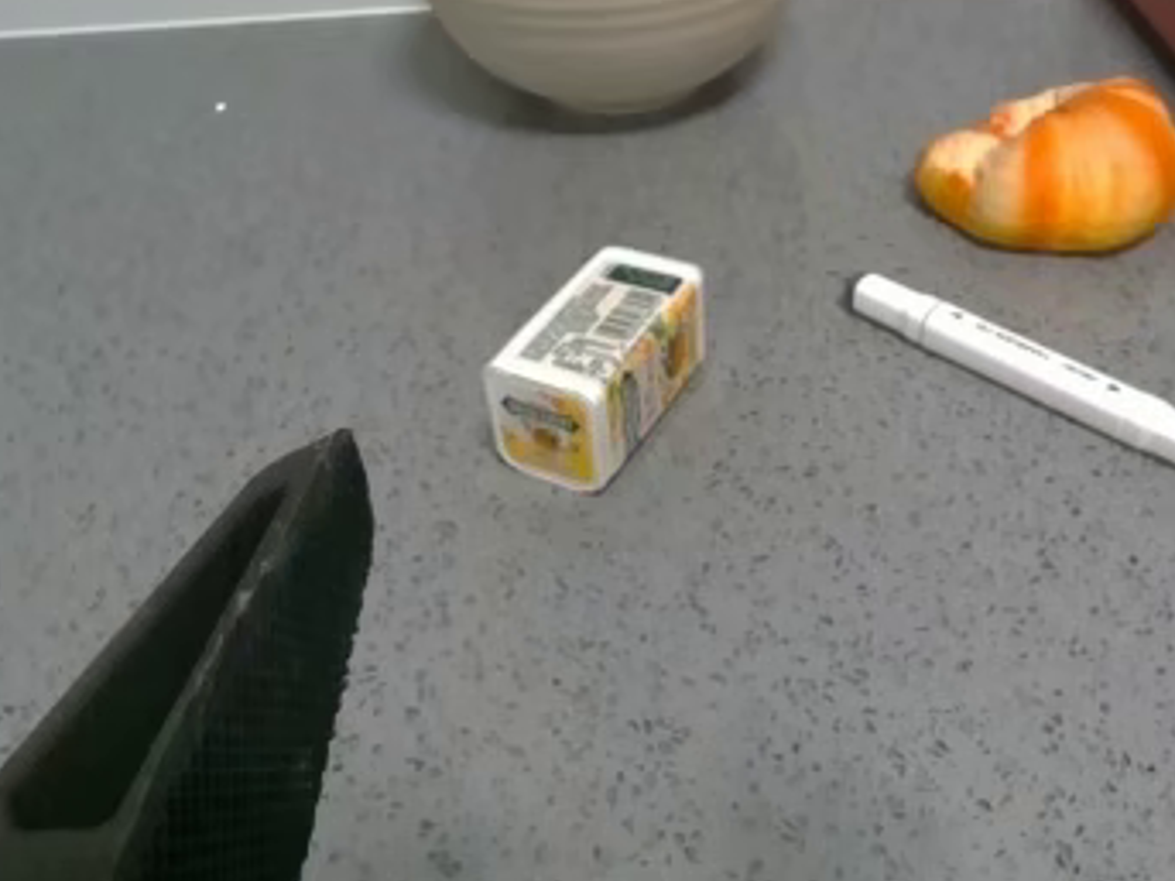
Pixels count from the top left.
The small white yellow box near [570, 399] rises 4.3 centimetres from the counter.
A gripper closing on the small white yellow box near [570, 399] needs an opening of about 5.2 centimetres.
